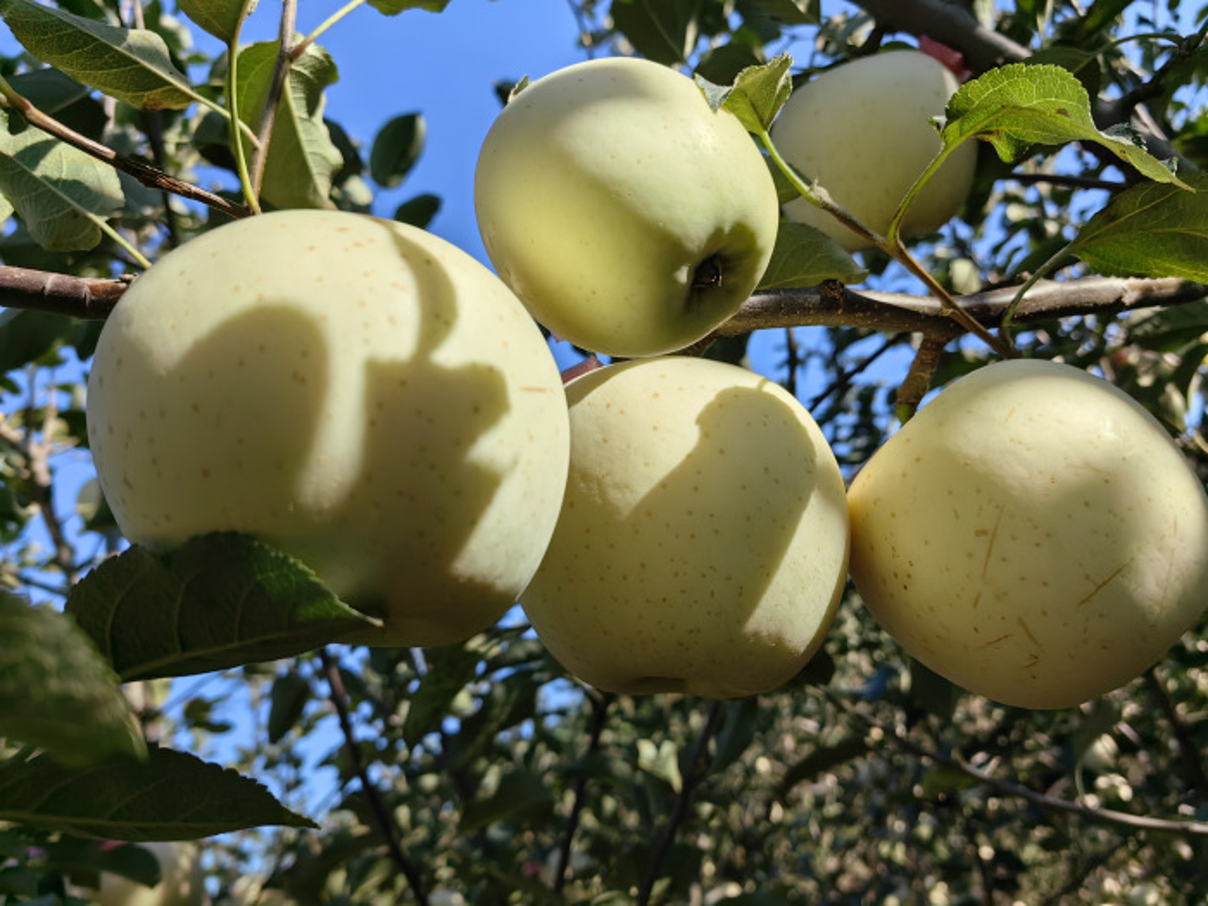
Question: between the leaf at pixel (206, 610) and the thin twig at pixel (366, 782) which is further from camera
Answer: thin twig

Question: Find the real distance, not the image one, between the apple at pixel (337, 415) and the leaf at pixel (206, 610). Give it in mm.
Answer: 36

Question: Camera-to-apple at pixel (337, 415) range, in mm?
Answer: 255

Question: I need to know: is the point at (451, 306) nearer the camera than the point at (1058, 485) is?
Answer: Yes

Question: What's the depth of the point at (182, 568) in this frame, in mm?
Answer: 248

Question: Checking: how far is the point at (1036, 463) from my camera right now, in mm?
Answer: 331

